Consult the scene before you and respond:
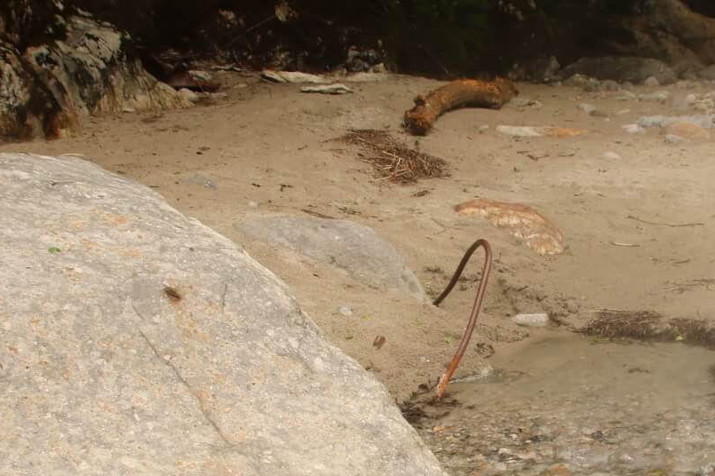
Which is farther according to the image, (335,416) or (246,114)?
(246,114)

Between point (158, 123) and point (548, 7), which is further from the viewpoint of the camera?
point (548, 7)

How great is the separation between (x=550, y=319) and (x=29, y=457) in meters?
2.63

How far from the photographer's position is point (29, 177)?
3.49 meters

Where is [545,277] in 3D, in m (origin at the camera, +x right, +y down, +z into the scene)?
(0.91, 0.19, 5.05)

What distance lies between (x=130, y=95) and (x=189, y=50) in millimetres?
1186

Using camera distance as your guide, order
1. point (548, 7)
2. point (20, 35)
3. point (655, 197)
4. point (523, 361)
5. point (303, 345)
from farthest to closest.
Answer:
point (548, 7) → point (20, 35) → point (655, 197) → point (523, 361) → point (303, 345)

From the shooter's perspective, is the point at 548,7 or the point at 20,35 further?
the point at 548,7

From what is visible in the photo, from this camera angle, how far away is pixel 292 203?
219 inches

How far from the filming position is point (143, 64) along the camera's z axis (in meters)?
8.21

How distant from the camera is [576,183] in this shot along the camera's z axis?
6.45m

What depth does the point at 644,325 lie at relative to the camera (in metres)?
4.45

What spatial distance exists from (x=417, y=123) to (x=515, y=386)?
395cm

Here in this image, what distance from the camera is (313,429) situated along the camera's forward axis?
2.93 m

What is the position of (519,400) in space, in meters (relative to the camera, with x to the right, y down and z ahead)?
(0.59, 0.59, 3.79)

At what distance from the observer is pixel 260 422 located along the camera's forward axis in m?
2.90

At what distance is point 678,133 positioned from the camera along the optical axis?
25.8ft

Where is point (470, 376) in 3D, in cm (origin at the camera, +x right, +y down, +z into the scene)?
(44, 54, 410)

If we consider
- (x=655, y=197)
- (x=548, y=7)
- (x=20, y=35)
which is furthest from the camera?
(x=548, y=7)

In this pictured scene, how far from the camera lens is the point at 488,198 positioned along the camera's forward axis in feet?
19.7

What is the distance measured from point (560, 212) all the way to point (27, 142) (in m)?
3.24

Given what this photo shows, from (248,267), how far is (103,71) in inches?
186

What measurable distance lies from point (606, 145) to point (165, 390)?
17.3ft
